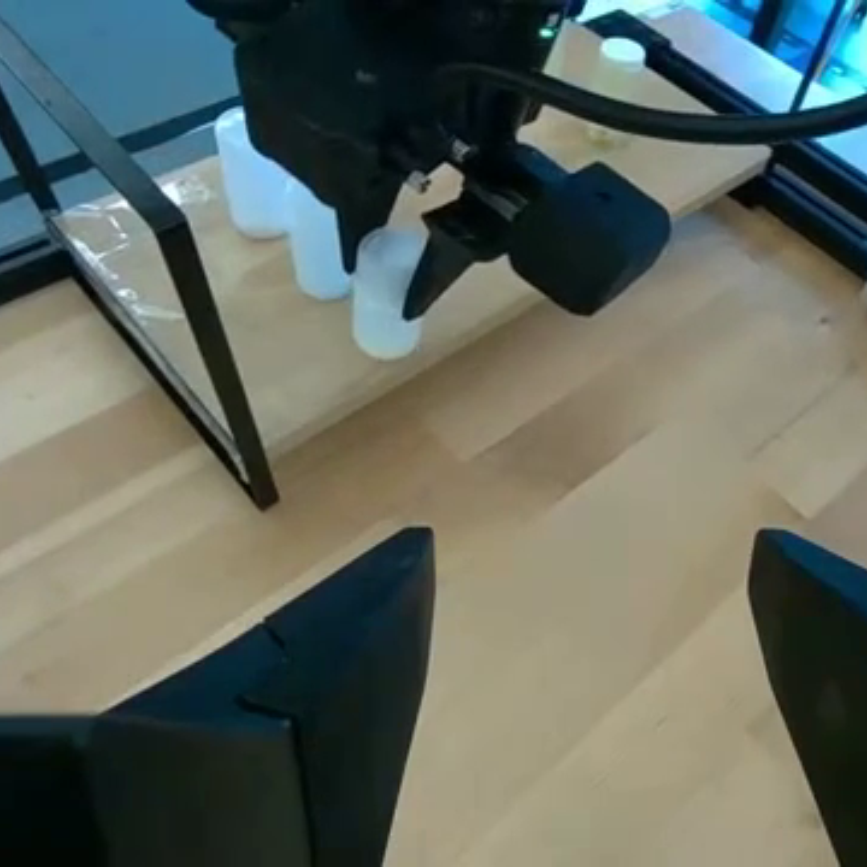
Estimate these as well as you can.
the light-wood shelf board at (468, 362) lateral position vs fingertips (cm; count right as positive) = -4.1
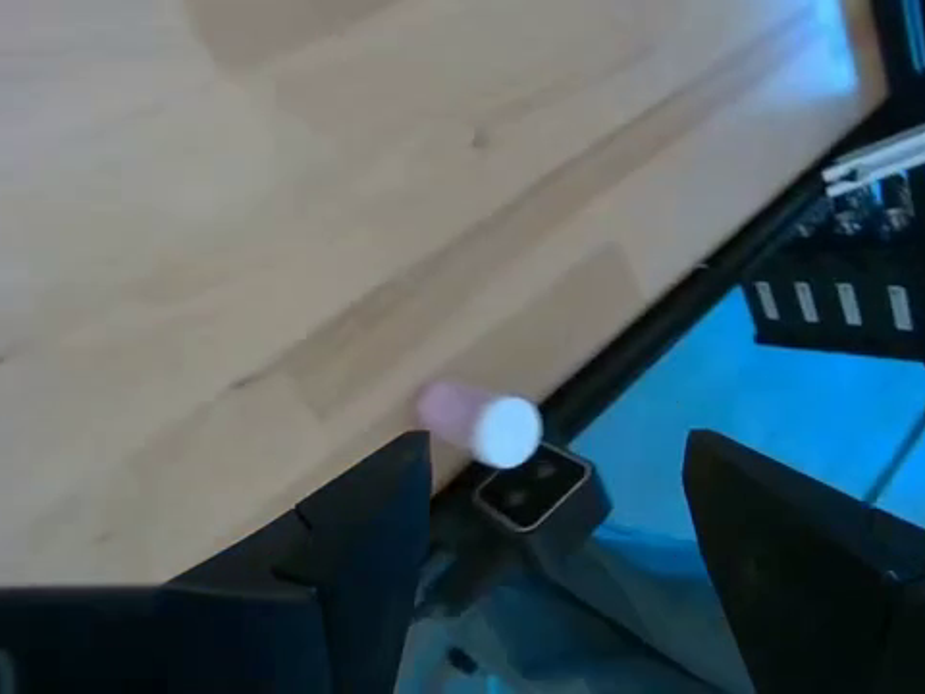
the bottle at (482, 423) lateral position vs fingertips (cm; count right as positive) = -1.6
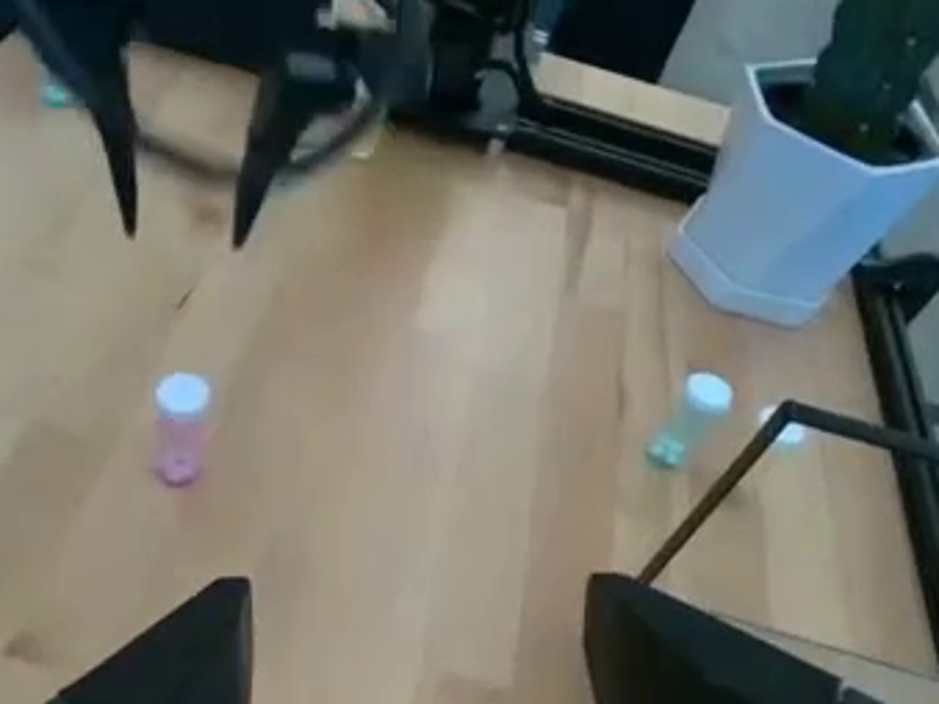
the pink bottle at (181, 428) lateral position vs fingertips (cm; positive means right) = -9.3
